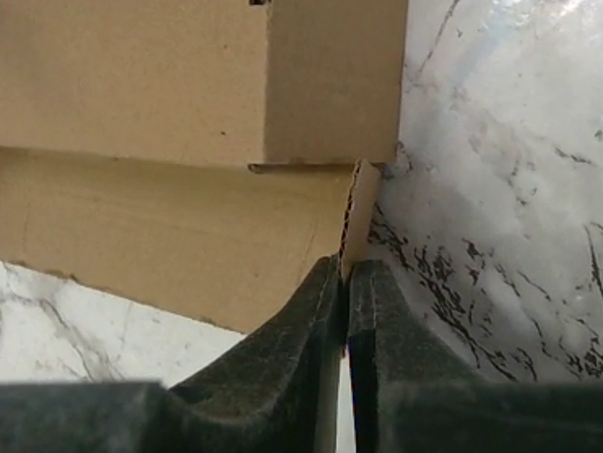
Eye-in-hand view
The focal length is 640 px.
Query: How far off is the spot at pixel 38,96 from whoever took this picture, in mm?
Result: Roughly 162 millimeters.
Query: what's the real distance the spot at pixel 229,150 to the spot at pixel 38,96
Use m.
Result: Roughly 0.064 meters.
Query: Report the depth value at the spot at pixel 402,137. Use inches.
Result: Roughly 6.3 inches.
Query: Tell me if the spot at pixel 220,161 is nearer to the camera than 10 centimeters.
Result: No.
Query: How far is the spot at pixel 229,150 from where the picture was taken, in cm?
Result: Roughly 12.5 centimeters.
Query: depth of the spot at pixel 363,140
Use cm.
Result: Roughly 14.5 centimeters.
